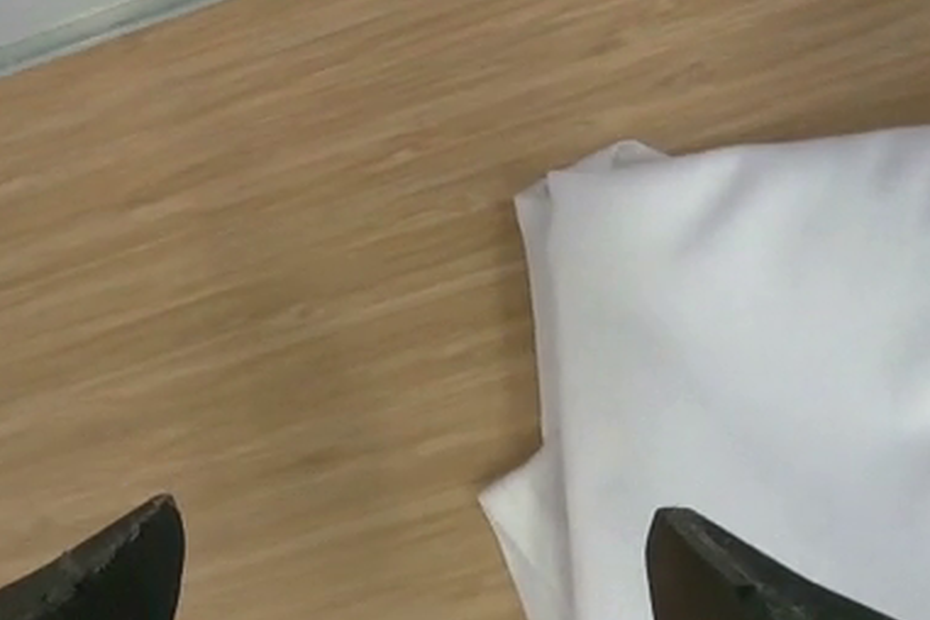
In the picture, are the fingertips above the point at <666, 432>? no
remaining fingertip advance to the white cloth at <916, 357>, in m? 0.092m
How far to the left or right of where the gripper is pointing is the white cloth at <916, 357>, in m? 0.130m to the right
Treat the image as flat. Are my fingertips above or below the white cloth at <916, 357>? below
